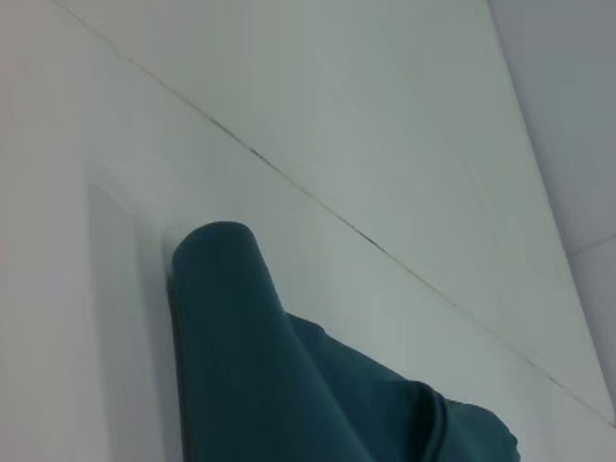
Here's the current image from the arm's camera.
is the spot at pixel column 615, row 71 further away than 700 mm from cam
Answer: yes
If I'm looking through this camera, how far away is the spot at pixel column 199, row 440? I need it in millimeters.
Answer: 331
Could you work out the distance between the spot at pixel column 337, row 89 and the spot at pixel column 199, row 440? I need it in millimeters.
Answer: 342
